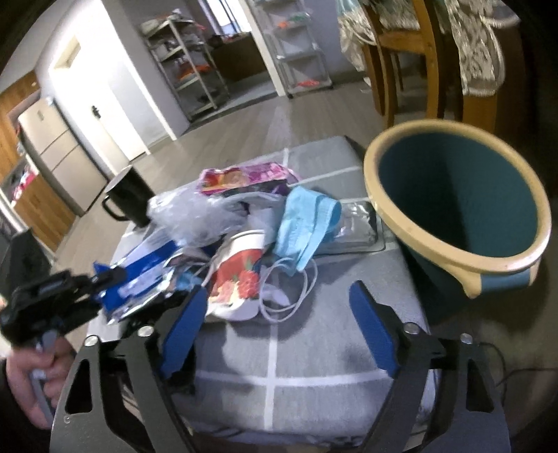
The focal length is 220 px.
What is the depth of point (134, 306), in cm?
16.2
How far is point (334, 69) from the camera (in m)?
1.246
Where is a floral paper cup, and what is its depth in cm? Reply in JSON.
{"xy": [241, 275], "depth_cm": 17.7}
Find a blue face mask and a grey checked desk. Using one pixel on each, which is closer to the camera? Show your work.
Blue face mask: at (307, 223), depth ≈ 19.9 cm
Grey checked desk: at (314, 348), depth ≈ 15.6 cm
Comparison: 15.6 < 19.9
Answer: grey checked desk
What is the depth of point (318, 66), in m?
1.256
